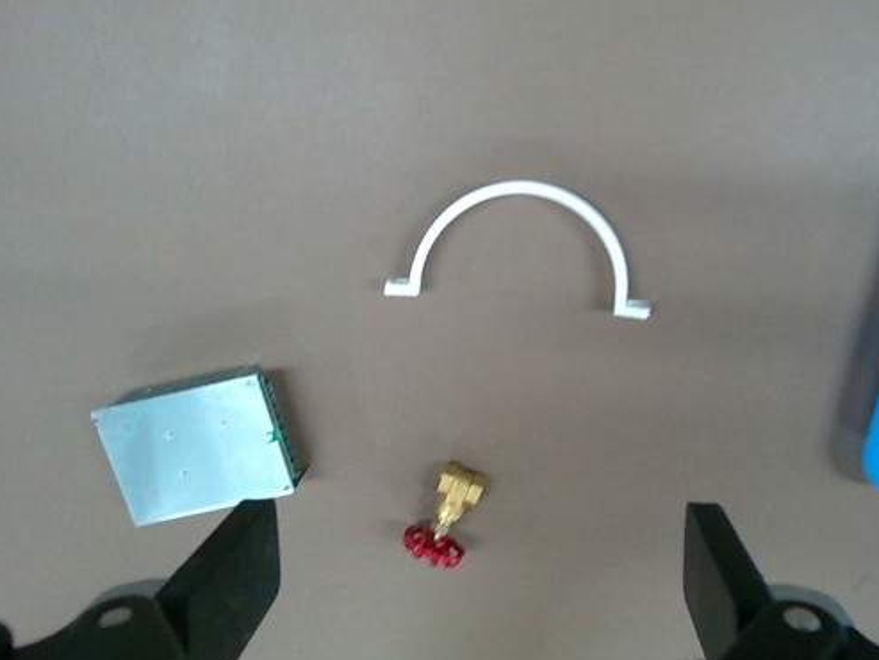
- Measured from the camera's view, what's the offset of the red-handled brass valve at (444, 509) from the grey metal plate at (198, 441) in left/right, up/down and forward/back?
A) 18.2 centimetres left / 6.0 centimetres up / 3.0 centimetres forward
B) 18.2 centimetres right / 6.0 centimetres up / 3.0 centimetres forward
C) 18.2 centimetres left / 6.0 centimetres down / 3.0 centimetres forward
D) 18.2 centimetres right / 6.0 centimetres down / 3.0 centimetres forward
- D) 18.2 centimetres right / 6.0 centimetres down / 3.0 centimetres forward
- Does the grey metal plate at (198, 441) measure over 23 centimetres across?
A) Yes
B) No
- B) No
